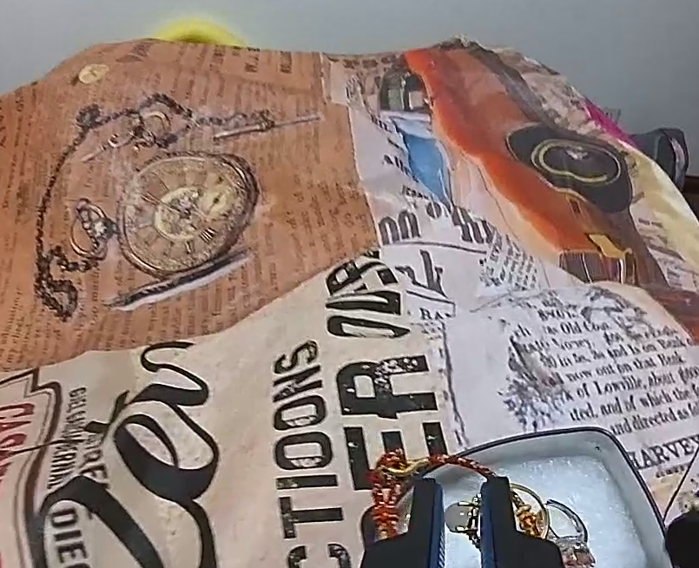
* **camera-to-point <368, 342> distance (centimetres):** 25
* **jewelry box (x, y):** <625, 475>
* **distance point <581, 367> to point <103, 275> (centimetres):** 37
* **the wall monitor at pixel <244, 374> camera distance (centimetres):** not found
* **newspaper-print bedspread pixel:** <256, 358>
